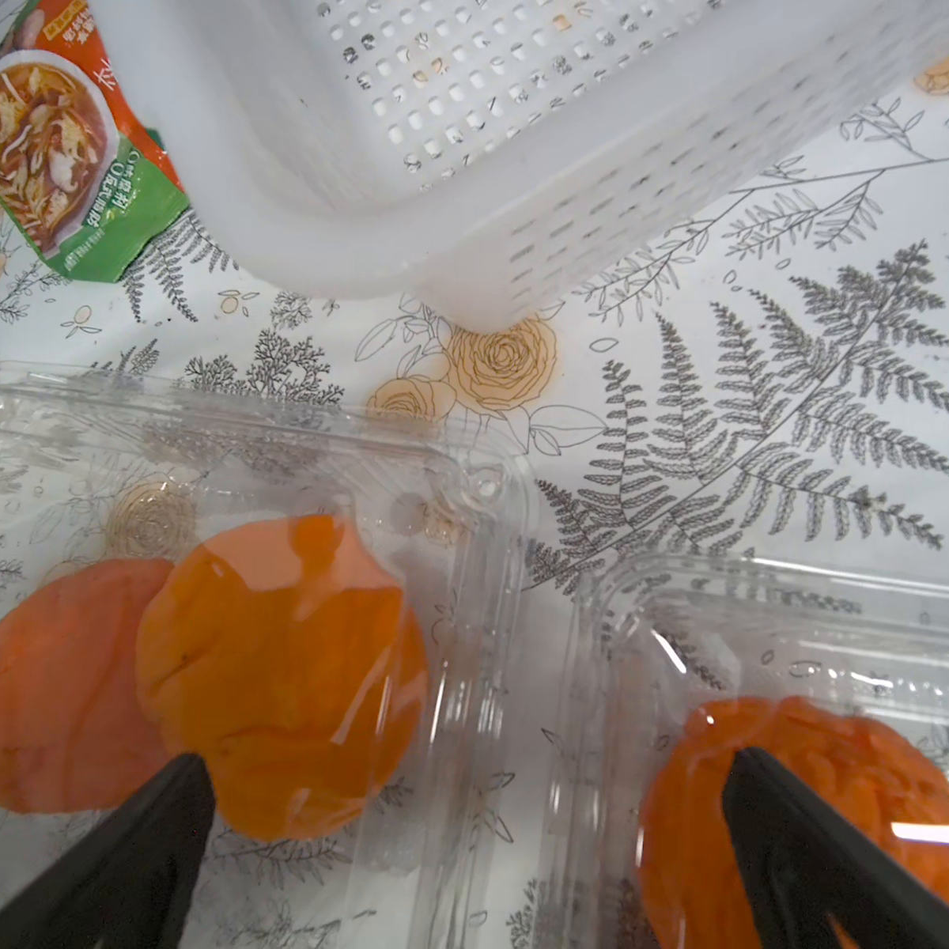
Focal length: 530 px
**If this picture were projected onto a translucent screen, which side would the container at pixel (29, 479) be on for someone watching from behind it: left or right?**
right

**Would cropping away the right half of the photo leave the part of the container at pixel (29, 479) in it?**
yes

